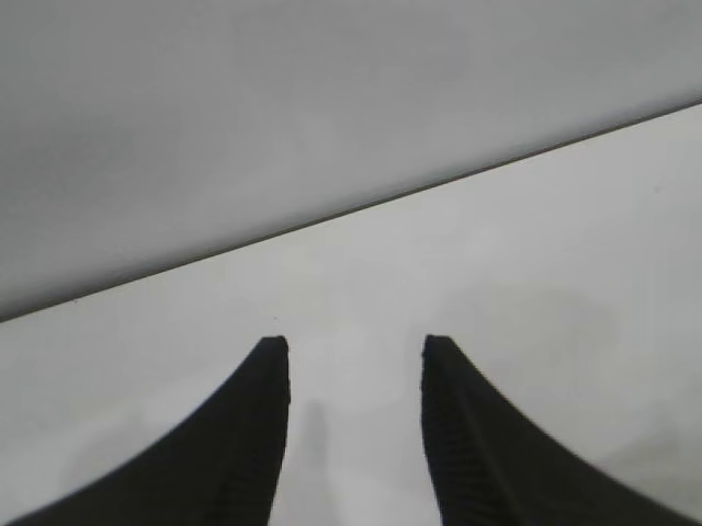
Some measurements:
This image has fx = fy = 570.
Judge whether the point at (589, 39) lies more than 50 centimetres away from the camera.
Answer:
No
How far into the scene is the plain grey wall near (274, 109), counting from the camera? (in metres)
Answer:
0.244 metres
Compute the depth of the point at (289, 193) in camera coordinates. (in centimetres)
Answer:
30.4 centimetres
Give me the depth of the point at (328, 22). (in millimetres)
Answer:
214 millimetres
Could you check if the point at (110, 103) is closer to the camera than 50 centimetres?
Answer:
Yes
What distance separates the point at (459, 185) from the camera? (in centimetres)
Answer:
34.9 centimetres
